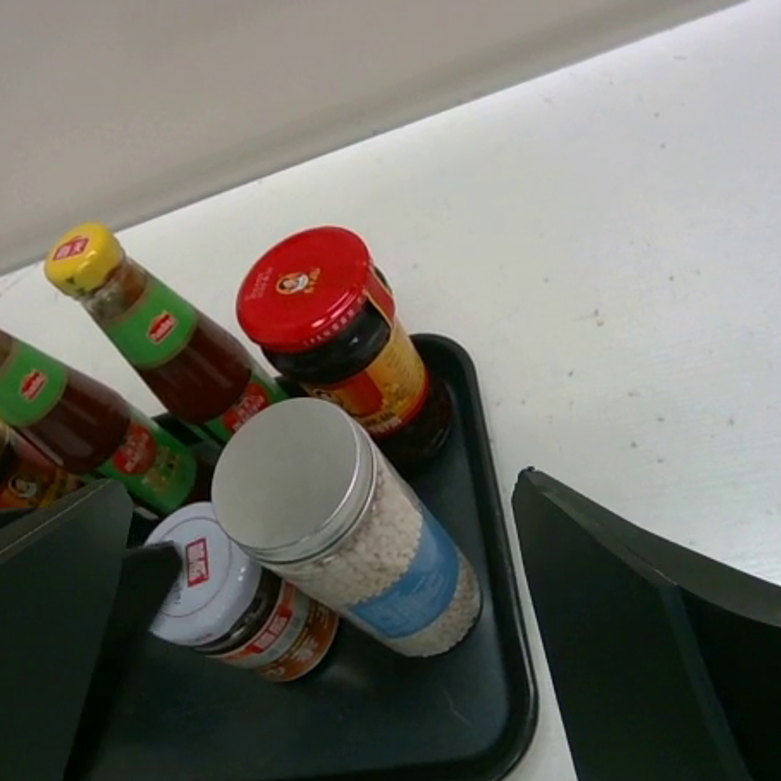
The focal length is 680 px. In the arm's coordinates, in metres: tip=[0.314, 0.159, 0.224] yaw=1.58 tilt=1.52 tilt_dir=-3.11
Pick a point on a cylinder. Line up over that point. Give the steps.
Cylinder: at (356, 535)
Where the gripper would land: (524, 688)
Gap right in the image ≈ -0.023 m
Gap up in the image ≈ 0.024 m
Image right, in the arm's axes = (cos(yaw), sin(yaw)) = (cos(1.58), sin(1.58)) = (-0.009, 1.000)
Image up, in the arm's axes = (-sin(yaw), cos(yaw)) = (-1.000, -0.009)
Move = gap right × image right + gap up × image up = -0.023 × (-0.009, 1.000) + 0.024 × (-1.000, -0.009) = (-0.024, -0.023) m
Target = tip + move = (0.314, 0.159) + (-0.024, -0.023) = (0.290, 0.136) m
Length of the move = √((-0.024)² + (-0.023)²) = 0.033 m
Already lined up (within 0.02 m)? 0.033 ≥ 0.02, so no
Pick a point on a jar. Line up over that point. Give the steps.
Jar: at (227, 594)
Where the gripper would land: (524, 688)
Gap right in the image ≈ -0.097 m
Gap up in the image ≈ 0.030 m
Image right, in the arm's axes = (cos(yaw), sin(yaw)) = (cos(1.58), sin(1.58)) = (-0.009, 1.000)
Image up, in the arm's axes = (-sin(yaw), cos(yaw)) = (-1.000, -0.009)
Move = gap right × image right + gap up × image up = -0.097 × (-0.009, 1.000) + 0.030 × (-1.000, -0.009) = (-0.029, -0.097) m
Target = tip + move = (0.314, 0.159) + (-0.029, -0.097) = (0.285, 0.062) m
Length of the move = √((-0.029)² + (-0.097)²) = 0.101 m
Already lined up (within 0.02 m)? 0.101 ≥ 0.02, so no
